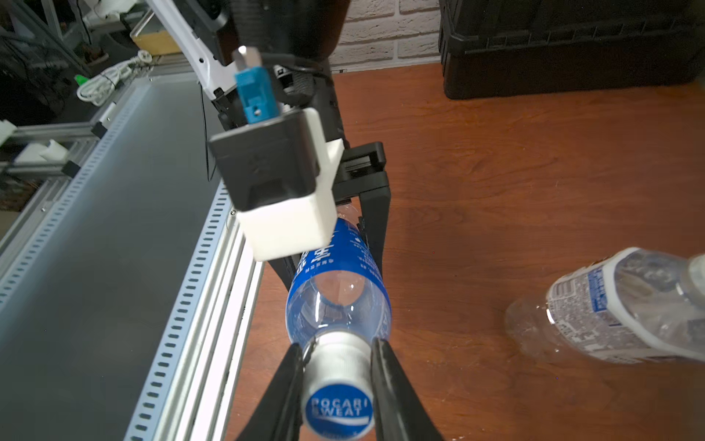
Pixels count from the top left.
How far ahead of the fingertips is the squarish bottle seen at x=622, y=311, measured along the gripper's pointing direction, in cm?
Moving straight along its axis, the tool tip reaches the level of the squarish bottle seen at x=622, y=311 after 5 cm.

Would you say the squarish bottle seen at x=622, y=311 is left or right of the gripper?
Relative to the end effector, the squarish bottle seen at x=622, y=311 falls on the right.

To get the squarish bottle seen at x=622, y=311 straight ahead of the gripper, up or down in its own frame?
For pointing at the squarish bottle seen at x=622, y=311, the required vertical shift in the tool frame is down.

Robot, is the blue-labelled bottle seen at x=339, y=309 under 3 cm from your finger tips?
Yes.

